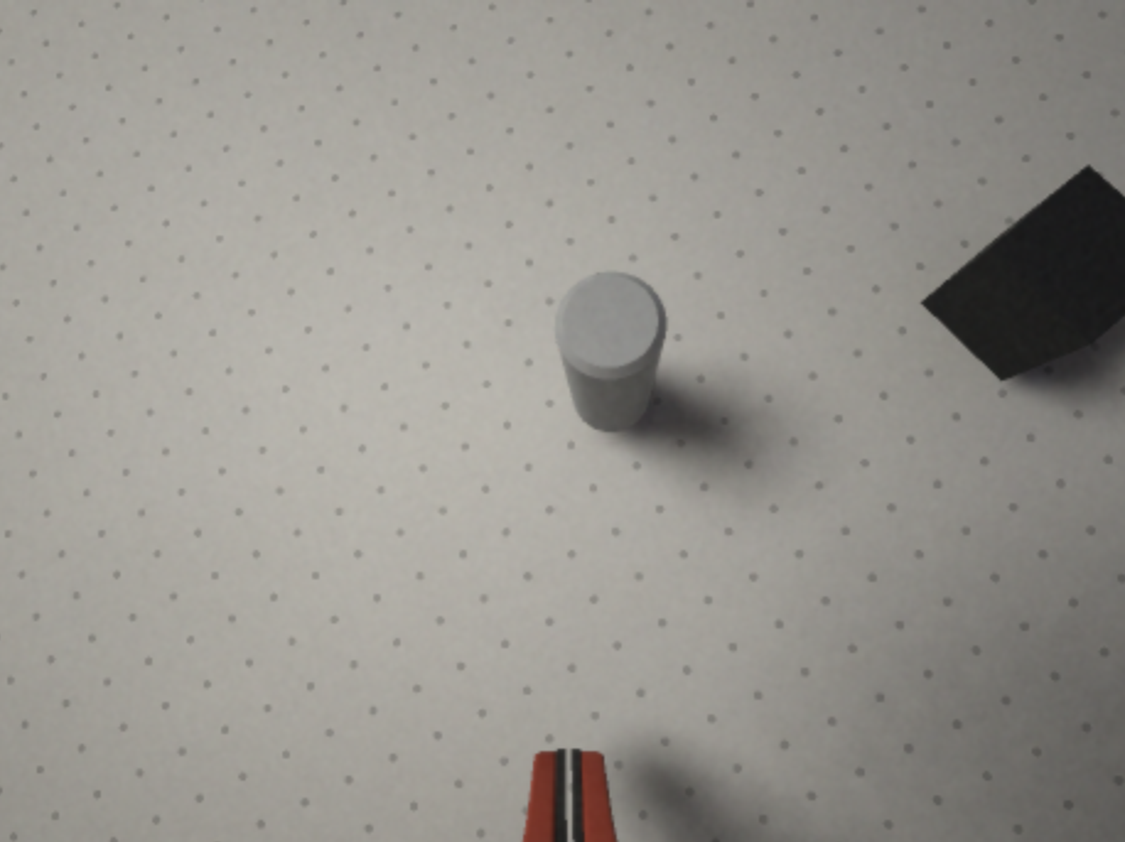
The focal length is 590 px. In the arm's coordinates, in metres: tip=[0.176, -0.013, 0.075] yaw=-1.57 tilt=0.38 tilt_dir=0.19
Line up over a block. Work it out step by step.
Block: pixel (1057, 278)
Spot straight below the gripper: (576, 722)
Gap right in the picture ≈ 0.090 m
Gap up in the picture ≈ 0.084 m
Picture right, in the arm's axes = (cos(yaw), sin(yaw)) = (cos(-1.57), sin(-1.57)) = (0.001, -1.000)
Picture up, in the arm's axes = (-sin(yaw), cos(yaw)) = (1.000, 0.001)
Move = gap right × picture right + gap up × picture up = 0.090 × (0.001, -1.000) + 0.084 × (1.000, 0.001) = (0.084, -0.090) m
Target = tip + move = (0.176, -0.013) + (0.084, -0.090) = (0.260, -0.103) m
Length of the move = √(0.084² + (-0.090)²) = 0.123 m
Already lined up (within 0.02 m)? 0.123 ≥ 0.02, so no
